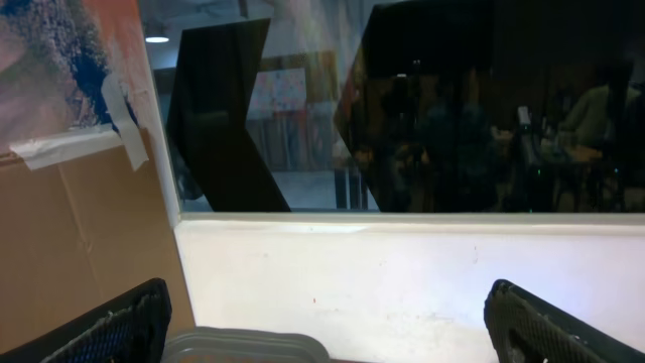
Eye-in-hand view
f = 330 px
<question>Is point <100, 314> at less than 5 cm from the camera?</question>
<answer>No</answer>
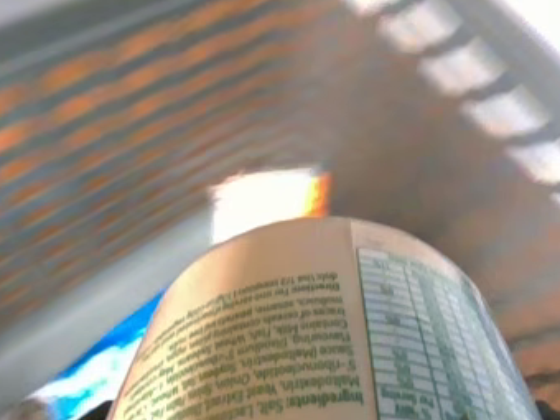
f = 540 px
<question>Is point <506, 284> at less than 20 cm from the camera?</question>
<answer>No</answer>
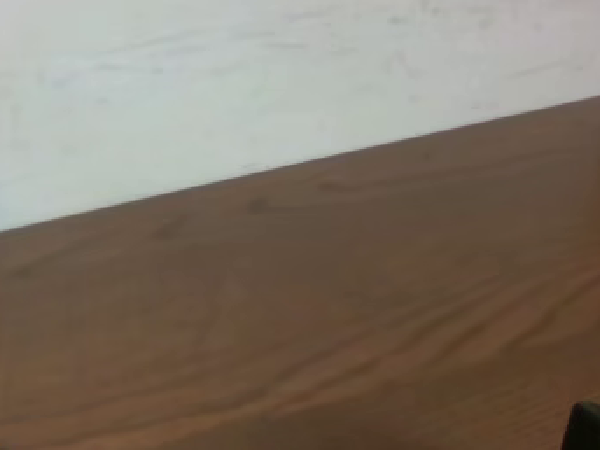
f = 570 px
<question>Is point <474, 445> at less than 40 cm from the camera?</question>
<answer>Yes</answer>
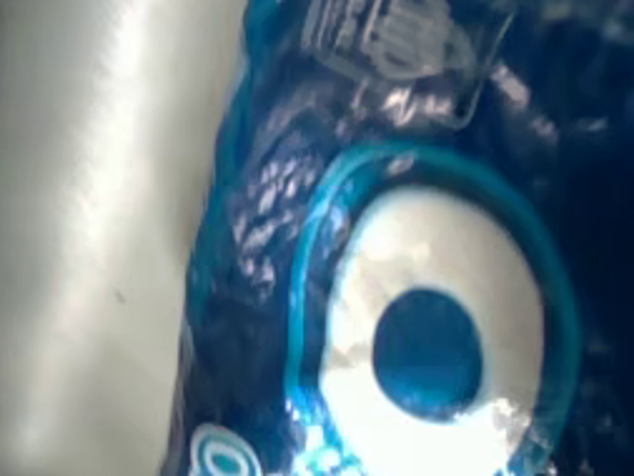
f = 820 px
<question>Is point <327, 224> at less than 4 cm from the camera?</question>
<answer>No</answer>
